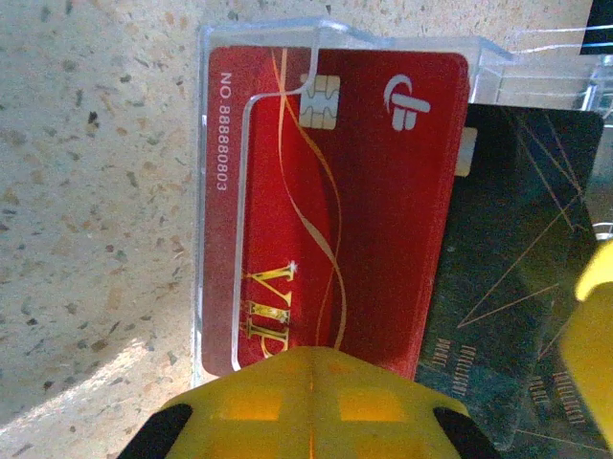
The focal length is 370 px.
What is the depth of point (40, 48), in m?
0.064
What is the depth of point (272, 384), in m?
0.070
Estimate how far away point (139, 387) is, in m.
0.096
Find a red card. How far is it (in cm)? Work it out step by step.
Pixel: (350, 166)
Opposite edges: (205, 209), (445, 216)
Size in the image = √((445 - 205)² + (216 - 209)²) = 240 px
Physical size ≈ 5.7 cm
Distance = focal length · physical size / size in the image = 370 · 5.7 / 240 = 8.8 cm
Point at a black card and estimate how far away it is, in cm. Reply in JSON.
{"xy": [513, 219], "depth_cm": 8.3}
